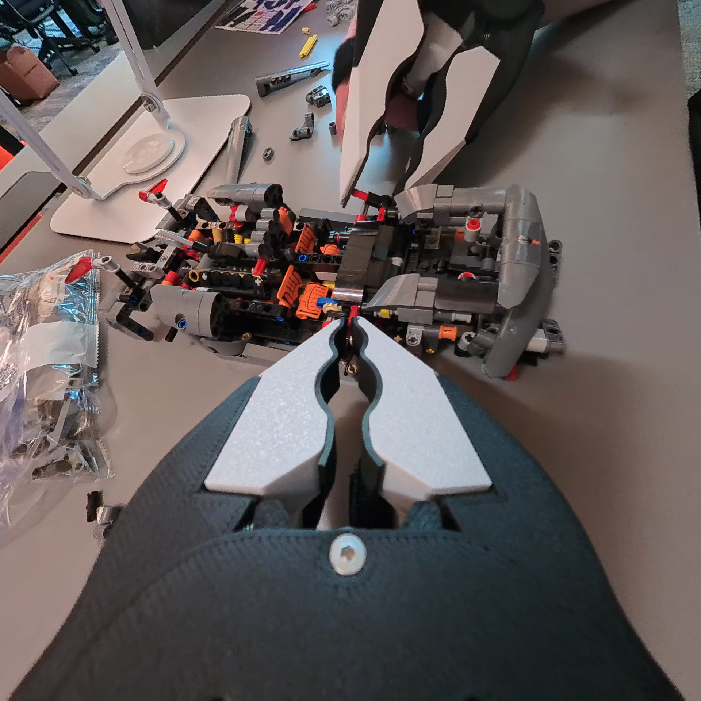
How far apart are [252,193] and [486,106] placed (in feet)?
0.481

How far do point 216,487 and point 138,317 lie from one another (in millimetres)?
229

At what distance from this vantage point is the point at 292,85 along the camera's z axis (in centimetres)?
33.6

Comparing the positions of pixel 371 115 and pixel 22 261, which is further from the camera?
pixel 22 261

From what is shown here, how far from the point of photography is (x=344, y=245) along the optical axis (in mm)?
177

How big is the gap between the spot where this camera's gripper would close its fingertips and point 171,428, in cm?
13.6

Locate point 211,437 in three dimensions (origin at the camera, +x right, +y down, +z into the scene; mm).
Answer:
(-35, 22, 74)

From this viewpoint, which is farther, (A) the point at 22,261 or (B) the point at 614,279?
(A) the point at 22,261

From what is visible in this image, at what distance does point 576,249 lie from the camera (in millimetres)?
179

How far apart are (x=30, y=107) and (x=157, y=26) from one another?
13.087 feet

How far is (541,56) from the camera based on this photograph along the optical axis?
26.0cm

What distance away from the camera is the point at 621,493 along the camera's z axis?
0.127m

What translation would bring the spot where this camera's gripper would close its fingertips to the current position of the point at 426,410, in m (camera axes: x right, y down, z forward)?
(0.021, 0.032, -0.069)

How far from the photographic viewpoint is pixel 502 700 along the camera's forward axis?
36mm

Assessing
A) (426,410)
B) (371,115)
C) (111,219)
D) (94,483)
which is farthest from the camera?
(111,219)

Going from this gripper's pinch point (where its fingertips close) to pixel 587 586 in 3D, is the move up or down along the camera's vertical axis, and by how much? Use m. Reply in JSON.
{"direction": "down", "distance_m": 0.055}

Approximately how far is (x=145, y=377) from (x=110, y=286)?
0.114 meters

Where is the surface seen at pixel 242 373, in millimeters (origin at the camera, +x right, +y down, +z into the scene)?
(-71, 15, 193)

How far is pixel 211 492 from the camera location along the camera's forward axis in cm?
6.3

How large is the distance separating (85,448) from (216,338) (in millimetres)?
116

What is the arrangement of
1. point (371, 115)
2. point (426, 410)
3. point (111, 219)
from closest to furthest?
point (426, 410), point (371, 115), point (111, 219)

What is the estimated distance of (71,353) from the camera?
209 millimetres

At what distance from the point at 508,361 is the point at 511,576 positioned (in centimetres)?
10.2

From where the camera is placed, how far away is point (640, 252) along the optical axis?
169mm

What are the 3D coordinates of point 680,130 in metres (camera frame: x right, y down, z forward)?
(0.220, -0.147, 0.197)

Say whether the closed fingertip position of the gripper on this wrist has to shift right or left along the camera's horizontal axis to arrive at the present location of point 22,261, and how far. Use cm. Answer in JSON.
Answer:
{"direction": "left", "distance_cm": 34.1}
